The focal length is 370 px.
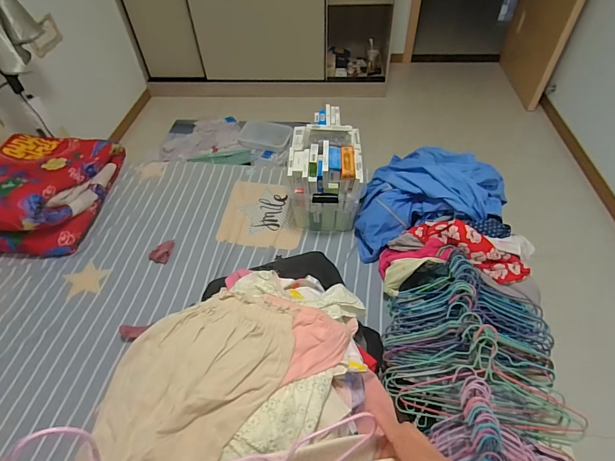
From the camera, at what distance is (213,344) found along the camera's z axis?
2.226 feet

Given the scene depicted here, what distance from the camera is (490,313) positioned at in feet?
3.591

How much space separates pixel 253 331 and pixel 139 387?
0.222m

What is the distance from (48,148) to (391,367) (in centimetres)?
168.2

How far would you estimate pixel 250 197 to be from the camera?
1.555 meters

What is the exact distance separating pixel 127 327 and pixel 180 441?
2.165ft

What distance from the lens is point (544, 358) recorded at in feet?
3.297

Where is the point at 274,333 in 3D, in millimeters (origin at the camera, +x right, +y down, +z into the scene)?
(-63, 196, 707)

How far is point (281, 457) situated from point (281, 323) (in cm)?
37.2

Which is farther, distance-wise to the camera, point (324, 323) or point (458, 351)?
point (458, 351)

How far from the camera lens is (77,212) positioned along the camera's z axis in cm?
142.4

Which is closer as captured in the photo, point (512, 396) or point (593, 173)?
point (512, 396)

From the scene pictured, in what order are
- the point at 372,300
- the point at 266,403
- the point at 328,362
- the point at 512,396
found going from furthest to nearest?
the point at 372,300 > the point at 512,396 > the point at 328,362 > the point at 266,403

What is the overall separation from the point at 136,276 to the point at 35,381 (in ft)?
1.370

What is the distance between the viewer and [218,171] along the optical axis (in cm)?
168.5

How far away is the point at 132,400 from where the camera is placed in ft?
2.128

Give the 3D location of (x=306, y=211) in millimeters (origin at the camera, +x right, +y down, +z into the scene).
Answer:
(-2, -70, 1373)

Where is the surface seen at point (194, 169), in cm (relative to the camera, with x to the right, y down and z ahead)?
(-51.7, -27.7, 168.9)

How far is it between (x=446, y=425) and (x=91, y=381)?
39.36 inches

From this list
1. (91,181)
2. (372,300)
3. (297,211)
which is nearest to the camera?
(372,300)

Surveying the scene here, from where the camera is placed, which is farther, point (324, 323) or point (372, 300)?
point (372, 300)

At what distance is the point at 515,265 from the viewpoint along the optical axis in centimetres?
116.2

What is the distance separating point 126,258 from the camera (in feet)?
4.593
